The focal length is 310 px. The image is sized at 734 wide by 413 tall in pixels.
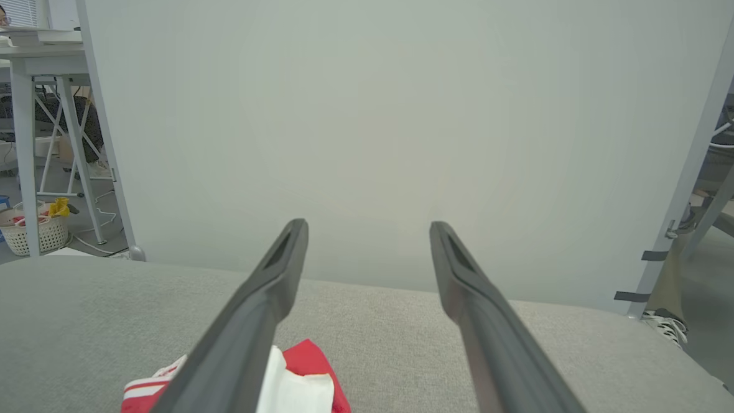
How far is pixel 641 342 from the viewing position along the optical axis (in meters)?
0.386

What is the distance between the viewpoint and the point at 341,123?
0.591 meters

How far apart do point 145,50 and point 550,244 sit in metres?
0.916

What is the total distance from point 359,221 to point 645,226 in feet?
1.731

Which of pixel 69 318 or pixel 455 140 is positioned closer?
pixel 69 318

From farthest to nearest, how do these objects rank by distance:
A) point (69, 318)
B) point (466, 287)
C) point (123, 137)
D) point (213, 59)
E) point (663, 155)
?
1. point (123, 137)
2. point (213, 59)
3. point (663, 155)
4. point (69, 318)
5. point (466, 287)

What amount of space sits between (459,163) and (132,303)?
1.818 feet

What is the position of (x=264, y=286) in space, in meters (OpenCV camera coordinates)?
(-0.027, 0.021, 0.080)

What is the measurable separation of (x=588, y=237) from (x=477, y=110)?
1.046 ft

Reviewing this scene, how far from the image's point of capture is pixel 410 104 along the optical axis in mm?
557

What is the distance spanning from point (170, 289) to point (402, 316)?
12.89 inches

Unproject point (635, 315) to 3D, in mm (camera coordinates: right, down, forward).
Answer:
(533, 217, 611)

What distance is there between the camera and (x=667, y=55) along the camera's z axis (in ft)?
1.504

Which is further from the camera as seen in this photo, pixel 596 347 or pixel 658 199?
pixel 658 199

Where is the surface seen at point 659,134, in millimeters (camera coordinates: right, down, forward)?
(480, -119, 498)

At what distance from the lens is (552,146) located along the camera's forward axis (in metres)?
0.536

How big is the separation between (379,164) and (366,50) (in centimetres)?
20.8

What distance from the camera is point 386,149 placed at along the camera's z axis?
0.592 metres

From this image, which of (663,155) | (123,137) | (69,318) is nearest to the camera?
(69,318)

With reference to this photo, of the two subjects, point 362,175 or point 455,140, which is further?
point 362,175

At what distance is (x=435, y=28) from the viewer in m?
0.510

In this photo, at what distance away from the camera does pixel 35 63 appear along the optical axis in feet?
2.690

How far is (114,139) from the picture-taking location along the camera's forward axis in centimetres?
70.0
